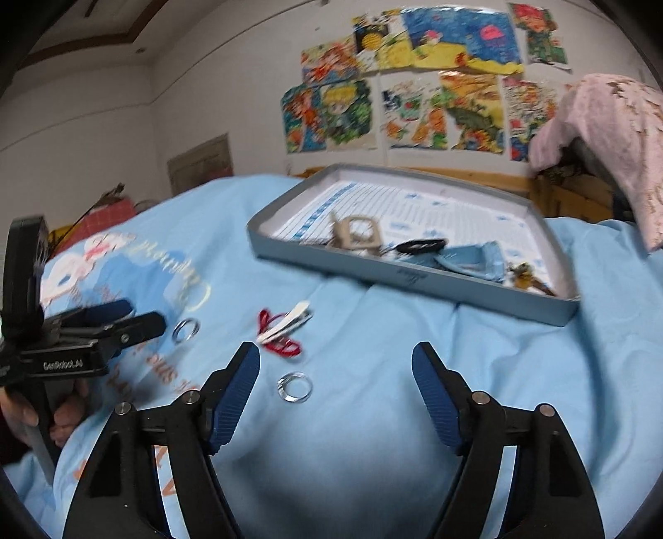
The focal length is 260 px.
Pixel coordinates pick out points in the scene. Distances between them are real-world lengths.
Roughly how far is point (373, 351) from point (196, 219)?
1.007 feet

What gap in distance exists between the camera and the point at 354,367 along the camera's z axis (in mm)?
154

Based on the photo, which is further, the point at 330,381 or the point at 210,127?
the point at 210,127

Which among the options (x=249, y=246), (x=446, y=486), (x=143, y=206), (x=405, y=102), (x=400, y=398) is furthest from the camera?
(x=143, y=206)

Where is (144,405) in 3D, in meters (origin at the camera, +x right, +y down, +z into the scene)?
(-0.130, 0.086, 0.124)

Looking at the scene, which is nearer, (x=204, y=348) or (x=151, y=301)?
(x=204, y=348)

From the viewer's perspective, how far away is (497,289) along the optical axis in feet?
0.557

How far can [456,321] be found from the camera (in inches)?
7.19

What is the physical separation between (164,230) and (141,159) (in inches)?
90.14

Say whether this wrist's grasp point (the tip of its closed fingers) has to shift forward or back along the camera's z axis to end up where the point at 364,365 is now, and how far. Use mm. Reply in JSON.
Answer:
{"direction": "forward", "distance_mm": 27}

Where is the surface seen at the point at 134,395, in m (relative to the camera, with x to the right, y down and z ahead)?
(-0.147, 0.085, 0.131)

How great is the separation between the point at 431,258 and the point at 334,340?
11.0 centimetres

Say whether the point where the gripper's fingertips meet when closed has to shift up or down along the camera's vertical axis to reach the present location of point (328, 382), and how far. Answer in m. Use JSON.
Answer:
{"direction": "down", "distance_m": 0.025}

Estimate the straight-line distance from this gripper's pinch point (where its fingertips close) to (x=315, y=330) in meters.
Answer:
0.068

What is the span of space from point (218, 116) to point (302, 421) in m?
1.805

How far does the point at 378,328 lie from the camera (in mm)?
184

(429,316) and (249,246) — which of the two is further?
(249,246)

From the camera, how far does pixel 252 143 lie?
1.291 metres

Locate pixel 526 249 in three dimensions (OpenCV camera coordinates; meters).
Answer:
(0.240, -0.038, 0.250)

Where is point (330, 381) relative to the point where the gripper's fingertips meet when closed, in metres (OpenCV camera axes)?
(-0.003, 0.025, 0.018)

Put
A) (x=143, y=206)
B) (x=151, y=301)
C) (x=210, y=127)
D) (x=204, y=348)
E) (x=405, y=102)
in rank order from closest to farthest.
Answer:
(x=204, y=348)
(x=151, y=301)
(x=405, y=102)
(x=210, y=127)
(x=143, y=206)

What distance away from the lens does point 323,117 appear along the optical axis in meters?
1.045

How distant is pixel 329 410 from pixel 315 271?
0.498ft

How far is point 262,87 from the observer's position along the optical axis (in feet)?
3.559

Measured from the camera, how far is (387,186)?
0.397 meters

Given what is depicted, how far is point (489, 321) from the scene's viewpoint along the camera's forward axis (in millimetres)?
171

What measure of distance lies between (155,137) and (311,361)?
2.688m
